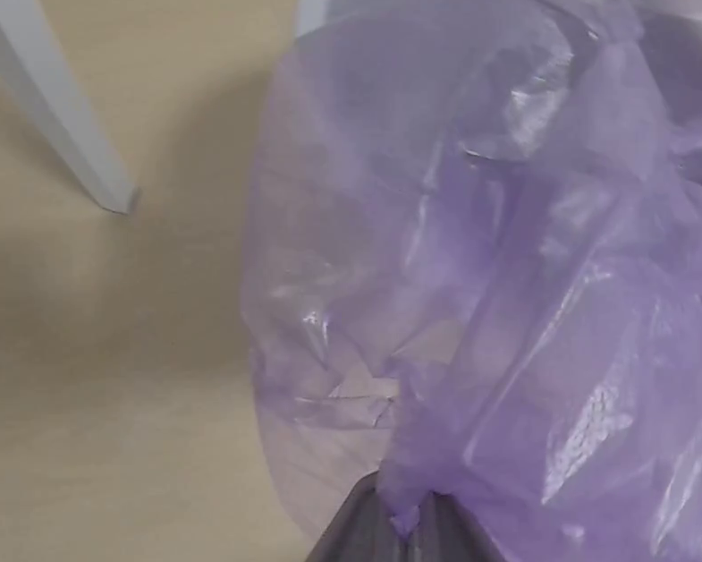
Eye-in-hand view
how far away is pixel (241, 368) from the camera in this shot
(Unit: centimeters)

Around 34.4 cm.

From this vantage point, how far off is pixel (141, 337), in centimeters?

Looks like 33.6 cm.

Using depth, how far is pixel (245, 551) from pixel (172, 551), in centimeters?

About 5.3 cm.

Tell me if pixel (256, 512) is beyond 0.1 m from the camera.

yes

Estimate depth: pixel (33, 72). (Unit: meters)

Maybe 0.188 m.

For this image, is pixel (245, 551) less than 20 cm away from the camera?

no

